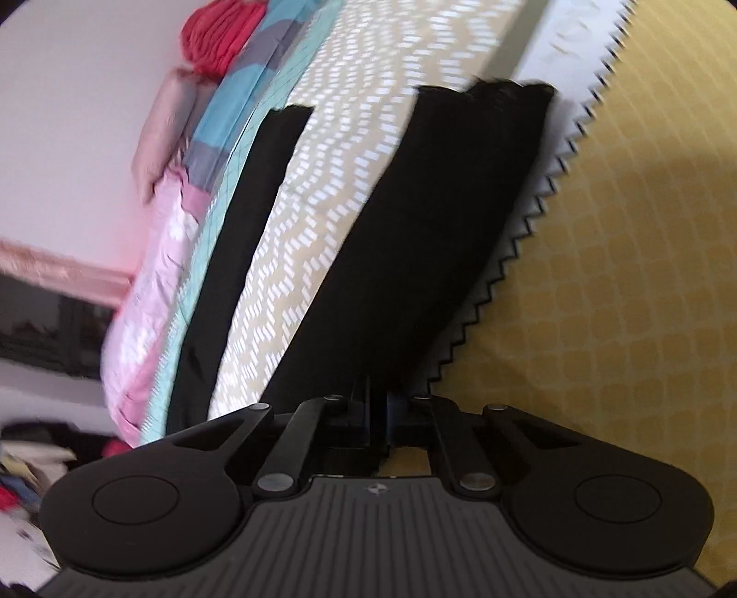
<question>Please tell me the depth of the pants seen at 429,258 as seen from the camera. In m, please. Number only.</question>
<answer>0.135</answer>
<question>Check whether the distance from the camera to the surface at 446,54 is below 0.3m.</question>
<answer>Yes</answer>
<question>the surface at 300,447 further from lens than the surface at 287,106</question>
<answer>No</answer>
<question>Tell me which of the surface at 399,49 and the surface at 324,580 sits nearer to the lens.</question>
<answer>surface at 324,580</answer>
<question>Estimate the distance between the camera and the surface at 435,417. In m, please. Number only.</question>
<answer>0.084</answer>
